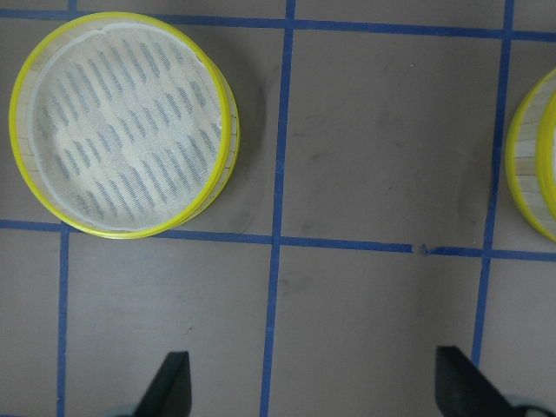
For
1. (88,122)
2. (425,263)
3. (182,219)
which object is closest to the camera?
(182,219)

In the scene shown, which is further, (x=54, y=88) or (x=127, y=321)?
(x=127, y=321)

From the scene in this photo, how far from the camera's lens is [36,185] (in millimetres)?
402

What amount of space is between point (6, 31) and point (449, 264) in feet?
1.834

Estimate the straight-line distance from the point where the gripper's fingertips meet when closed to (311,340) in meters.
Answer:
0.323

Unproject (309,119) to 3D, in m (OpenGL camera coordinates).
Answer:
(0.029, 0.096, -0.445)

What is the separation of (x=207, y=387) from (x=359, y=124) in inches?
13.86

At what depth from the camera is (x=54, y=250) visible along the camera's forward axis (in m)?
0.464

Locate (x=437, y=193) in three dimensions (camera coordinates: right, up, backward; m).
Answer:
(0.172, 0.014, -0.449)

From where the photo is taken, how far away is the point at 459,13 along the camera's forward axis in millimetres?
431

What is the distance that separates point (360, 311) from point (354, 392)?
0.321ft

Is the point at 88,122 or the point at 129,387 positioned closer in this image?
the point at 88,122

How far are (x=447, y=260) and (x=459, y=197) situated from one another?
0.072m

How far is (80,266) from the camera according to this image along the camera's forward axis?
0.465 meters

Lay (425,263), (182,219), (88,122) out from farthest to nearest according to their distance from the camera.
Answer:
(425,263), (88,122), (182,219)

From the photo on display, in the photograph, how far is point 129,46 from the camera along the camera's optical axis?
410mm

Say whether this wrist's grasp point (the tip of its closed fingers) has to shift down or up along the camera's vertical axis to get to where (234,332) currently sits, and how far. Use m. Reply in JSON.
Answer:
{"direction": "down", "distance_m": 0.087}

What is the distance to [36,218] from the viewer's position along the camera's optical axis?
1.509 feet

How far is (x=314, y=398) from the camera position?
472 mm

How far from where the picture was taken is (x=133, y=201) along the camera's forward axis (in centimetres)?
43.1

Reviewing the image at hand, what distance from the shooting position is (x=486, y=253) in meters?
0.453

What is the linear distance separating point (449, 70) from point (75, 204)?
426 millimetres

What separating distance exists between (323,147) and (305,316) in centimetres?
19.5

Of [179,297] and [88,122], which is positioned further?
[179,297]

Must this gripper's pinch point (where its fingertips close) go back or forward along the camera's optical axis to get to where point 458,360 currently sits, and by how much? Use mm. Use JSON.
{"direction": "back", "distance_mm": 28}

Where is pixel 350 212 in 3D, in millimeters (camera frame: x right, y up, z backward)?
(76, -7, -453)

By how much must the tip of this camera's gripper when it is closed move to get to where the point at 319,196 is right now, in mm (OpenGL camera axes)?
(30, 70, -293)
